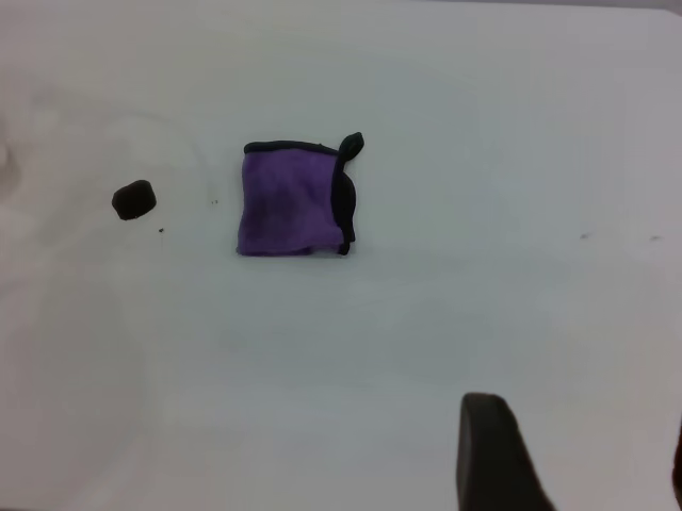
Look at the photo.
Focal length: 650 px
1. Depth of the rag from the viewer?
Depth: 585 mm.
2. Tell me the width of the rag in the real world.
Just about 103 mm.
